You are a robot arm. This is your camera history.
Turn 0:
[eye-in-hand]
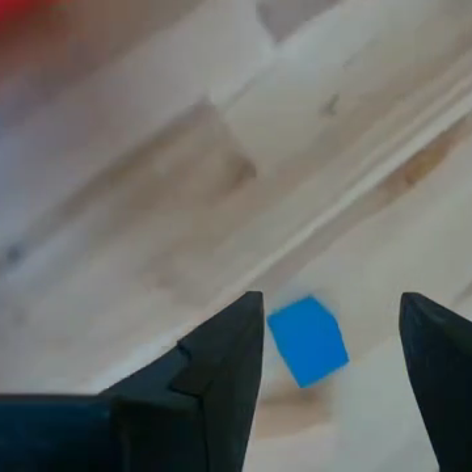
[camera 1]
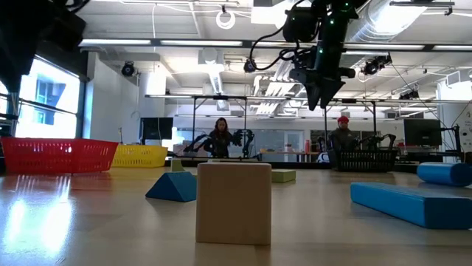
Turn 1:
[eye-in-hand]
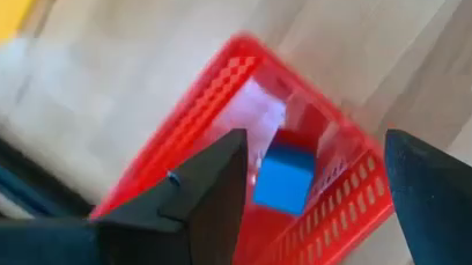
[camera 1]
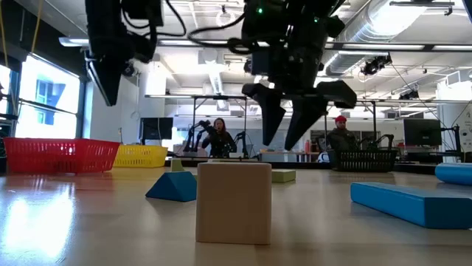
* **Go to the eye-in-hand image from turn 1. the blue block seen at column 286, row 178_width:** 3.0 cm.
